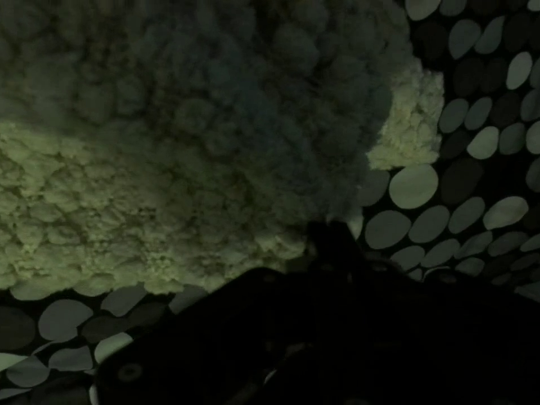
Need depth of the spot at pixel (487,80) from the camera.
38.8 cm
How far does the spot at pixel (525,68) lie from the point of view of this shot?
39.6 cm
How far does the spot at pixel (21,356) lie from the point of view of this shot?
33.4 cm
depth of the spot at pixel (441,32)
35.3 cm
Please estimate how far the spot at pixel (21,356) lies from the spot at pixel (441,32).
44.2 cm
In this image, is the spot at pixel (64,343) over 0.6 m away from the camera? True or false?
False
